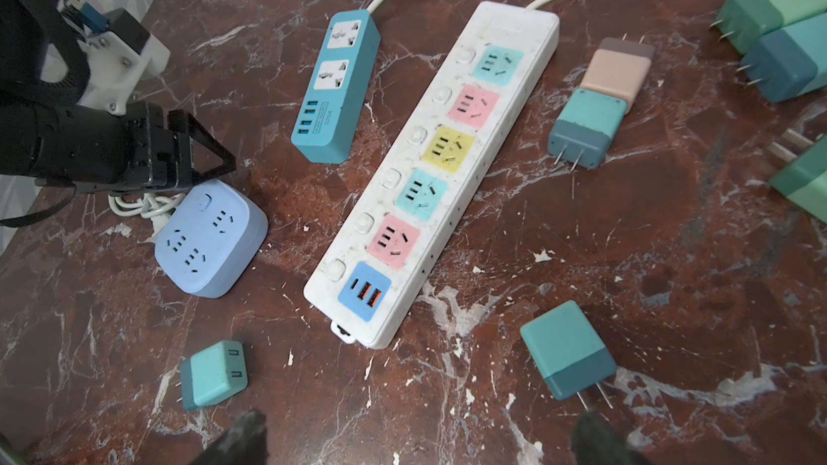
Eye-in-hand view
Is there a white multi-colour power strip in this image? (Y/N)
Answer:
Y
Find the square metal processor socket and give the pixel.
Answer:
Not in this picture
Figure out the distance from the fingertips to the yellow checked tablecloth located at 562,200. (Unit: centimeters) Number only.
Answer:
Not visible
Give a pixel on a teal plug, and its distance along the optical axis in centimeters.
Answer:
215,372, 28.0 centimetres
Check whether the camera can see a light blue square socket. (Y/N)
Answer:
Y
